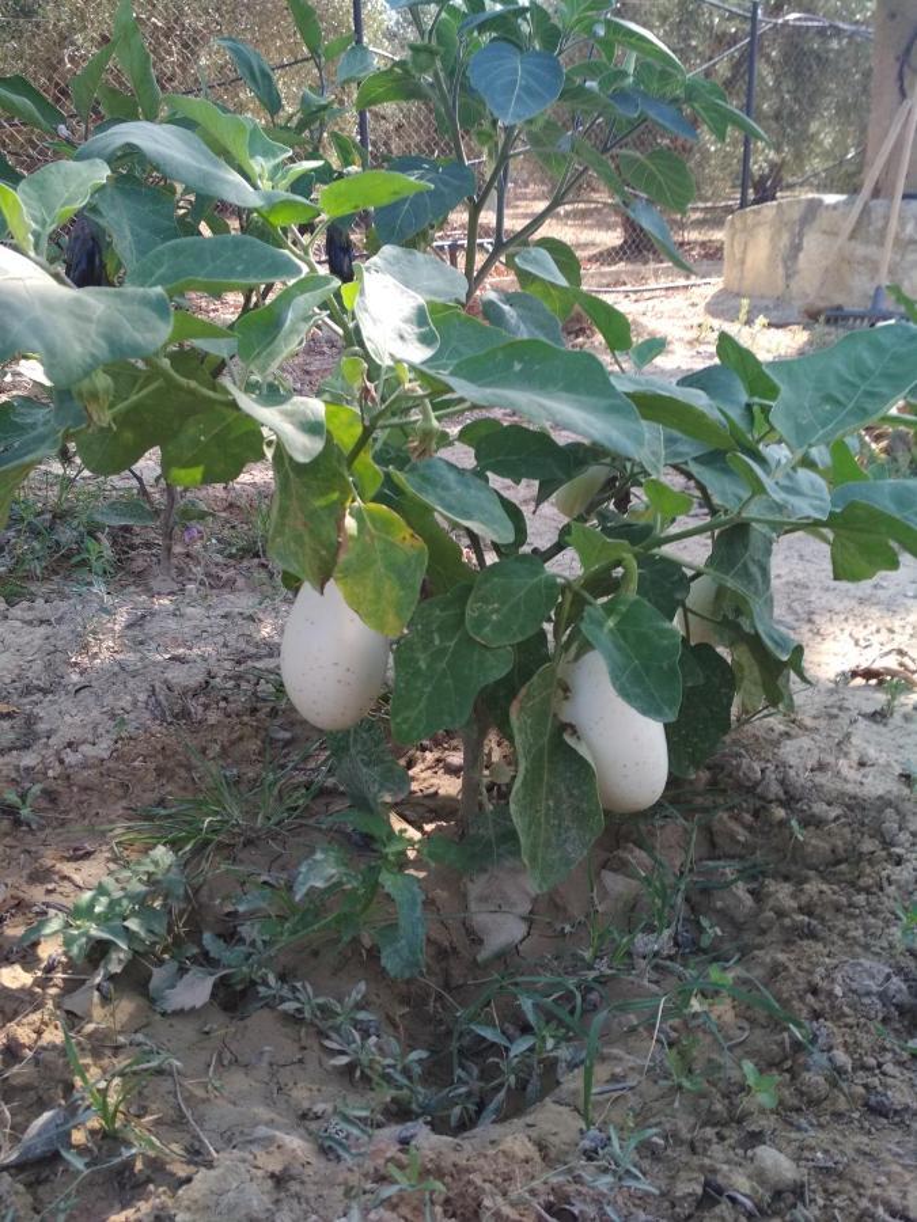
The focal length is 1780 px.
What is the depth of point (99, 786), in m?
1.48
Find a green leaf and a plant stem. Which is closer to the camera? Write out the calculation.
Green leaf: pixel (550, 788), depth ≈ 119.7 cm
Plant stem: pixel (472, 767), depth ≈ 136.9 cm
Compare the depths: 119.7 < 136.9
Closer: green leaf
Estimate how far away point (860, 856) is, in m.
1.36
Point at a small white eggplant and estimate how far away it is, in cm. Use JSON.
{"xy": [613, 737], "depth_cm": 120.2}
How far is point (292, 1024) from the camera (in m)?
1.26
